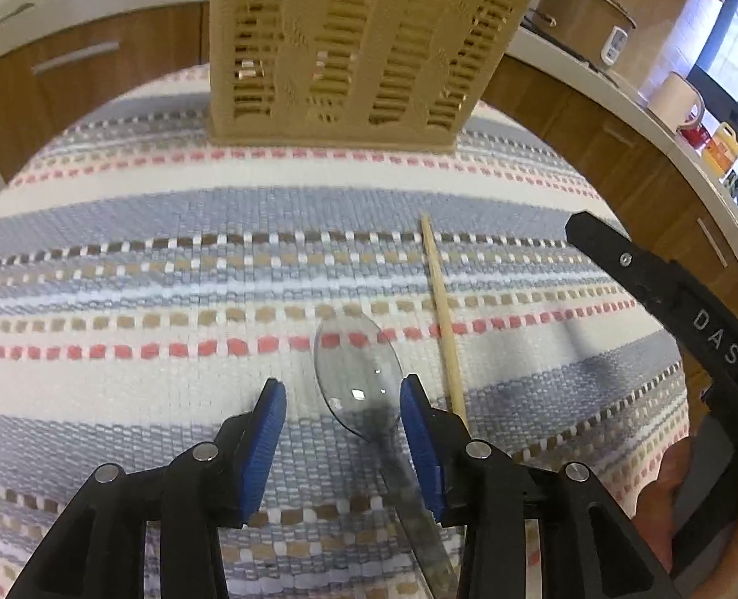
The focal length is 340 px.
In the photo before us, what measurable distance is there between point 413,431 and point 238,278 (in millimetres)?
101

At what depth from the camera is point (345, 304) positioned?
15.5 centimetres

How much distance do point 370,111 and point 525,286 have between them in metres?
0.146

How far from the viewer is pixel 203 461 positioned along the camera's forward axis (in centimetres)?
6.9

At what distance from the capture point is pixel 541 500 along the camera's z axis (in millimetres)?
64

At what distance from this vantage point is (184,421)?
110mm

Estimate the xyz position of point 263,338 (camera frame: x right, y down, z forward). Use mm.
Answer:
(-44, 16, 136)

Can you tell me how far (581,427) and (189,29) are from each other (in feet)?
1.725

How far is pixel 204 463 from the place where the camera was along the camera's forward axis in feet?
0.225

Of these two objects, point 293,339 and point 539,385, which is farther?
point 539,385

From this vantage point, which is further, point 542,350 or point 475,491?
point 542,350

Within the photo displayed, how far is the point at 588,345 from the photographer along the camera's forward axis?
18.8 centimetres

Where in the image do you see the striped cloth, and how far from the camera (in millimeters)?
[123, 279], 130 millimeters

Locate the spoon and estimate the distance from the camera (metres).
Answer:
(358, 373), 0.140 metres

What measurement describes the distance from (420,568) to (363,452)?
0.187 ft

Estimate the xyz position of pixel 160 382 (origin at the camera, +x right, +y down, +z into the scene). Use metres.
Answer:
(-0.082, 0.033, 0.114)

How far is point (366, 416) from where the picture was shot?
13.2 cm

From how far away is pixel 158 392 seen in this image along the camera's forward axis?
112mm

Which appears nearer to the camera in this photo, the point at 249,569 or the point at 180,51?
the point at 249,569
